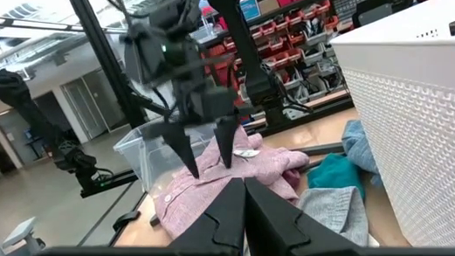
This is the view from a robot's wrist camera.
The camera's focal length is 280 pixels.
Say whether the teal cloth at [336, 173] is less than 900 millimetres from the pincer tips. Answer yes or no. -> Yes
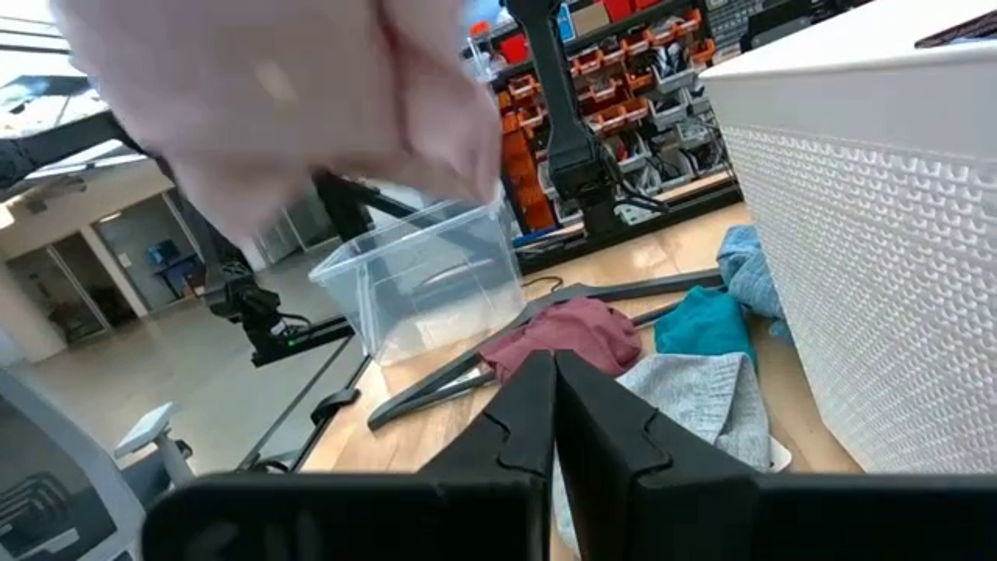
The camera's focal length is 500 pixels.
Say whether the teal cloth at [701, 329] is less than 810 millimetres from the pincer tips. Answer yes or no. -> Yes
